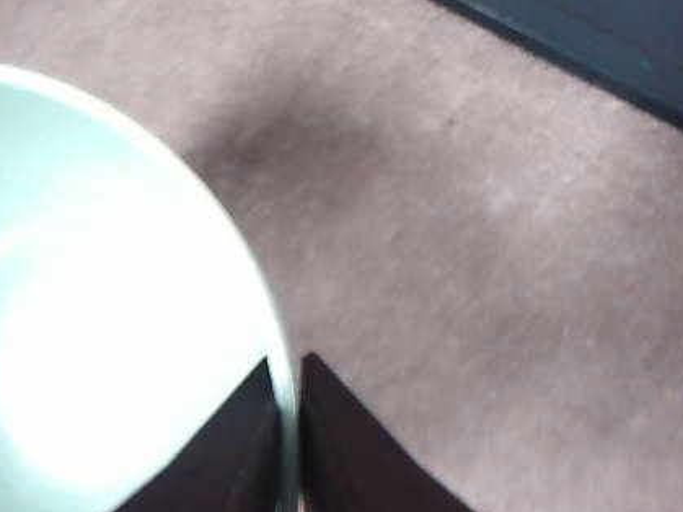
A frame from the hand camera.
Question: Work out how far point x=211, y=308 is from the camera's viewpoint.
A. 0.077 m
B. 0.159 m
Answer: B.

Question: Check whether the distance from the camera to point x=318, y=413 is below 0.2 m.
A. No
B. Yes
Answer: B.

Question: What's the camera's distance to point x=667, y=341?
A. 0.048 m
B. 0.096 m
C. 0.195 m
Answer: C.

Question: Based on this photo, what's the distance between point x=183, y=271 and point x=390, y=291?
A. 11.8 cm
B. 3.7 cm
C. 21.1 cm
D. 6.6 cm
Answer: D.

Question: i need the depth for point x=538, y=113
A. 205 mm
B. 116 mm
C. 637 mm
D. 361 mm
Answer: A.

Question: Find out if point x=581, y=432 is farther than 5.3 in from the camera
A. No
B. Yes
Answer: B.

